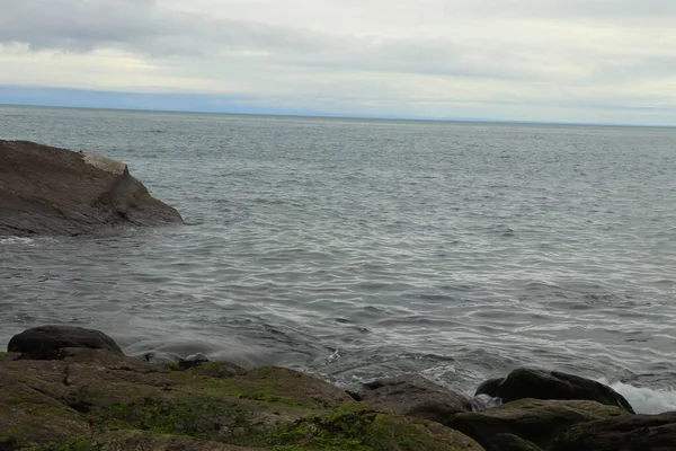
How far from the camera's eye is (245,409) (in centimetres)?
604

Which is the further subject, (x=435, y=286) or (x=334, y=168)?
(x=334, y=168)

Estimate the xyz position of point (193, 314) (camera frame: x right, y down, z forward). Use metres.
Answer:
(-2.40, 1.46, 12.81)

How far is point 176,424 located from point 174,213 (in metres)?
16.8

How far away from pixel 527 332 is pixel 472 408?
4.30 m

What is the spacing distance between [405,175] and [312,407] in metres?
41.8

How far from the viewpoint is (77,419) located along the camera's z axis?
5609mm

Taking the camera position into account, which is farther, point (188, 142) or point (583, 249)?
point (188, 142)

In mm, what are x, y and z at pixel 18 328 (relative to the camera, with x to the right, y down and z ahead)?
(-4662, 1505, 11297)

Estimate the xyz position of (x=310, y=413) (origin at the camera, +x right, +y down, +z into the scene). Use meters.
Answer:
(-0.22, 1.49, 6.15)

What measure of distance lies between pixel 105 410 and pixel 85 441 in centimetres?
120

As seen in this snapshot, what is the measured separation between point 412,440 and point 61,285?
34.3 ft

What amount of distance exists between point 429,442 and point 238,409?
1.55 meters

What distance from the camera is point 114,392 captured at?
634 cm

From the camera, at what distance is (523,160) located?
72.4m

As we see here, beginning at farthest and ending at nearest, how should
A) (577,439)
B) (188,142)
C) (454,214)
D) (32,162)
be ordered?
(188,142)
(454,214)
(32,162)
(577,439)

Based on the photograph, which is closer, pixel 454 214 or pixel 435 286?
pixel 435 286

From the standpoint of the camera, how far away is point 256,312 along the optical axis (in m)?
13.1

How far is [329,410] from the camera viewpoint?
6371 millimetres

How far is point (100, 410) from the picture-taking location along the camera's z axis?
5.96 m

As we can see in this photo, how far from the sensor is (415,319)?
13125 mm

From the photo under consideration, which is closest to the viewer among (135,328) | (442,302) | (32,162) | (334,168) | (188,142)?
(135,328)

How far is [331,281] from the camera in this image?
621 inches
